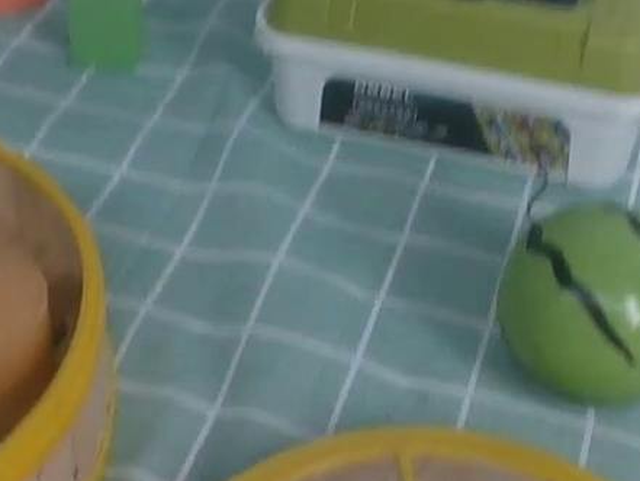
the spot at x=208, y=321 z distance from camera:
562 millimeters
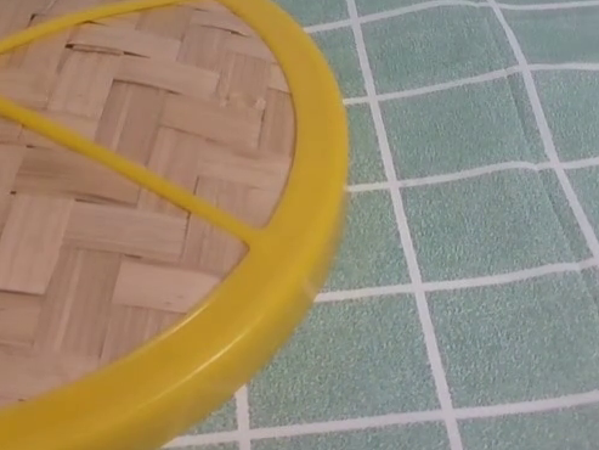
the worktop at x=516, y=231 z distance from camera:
300 millimeters
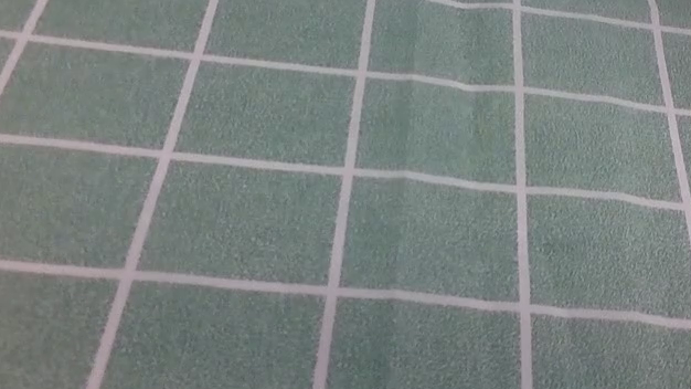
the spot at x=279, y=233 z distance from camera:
240 millimeters
